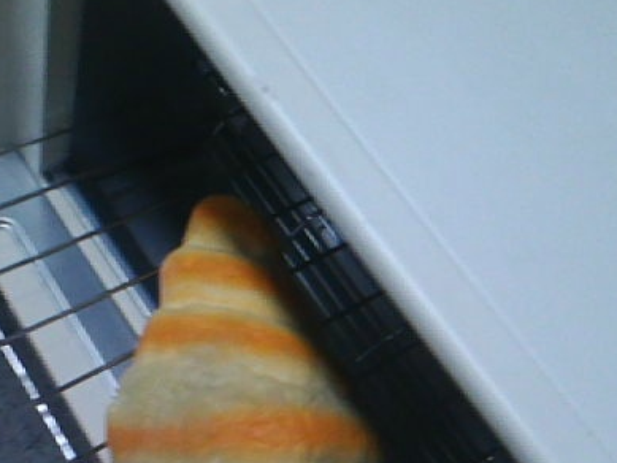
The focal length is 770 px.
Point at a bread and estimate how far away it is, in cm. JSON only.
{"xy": [230, 392], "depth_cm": 21.4}
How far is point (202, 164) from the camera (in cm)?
33.5
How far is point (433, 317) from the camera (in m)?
0.138
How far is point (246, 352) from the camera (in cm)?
21.7
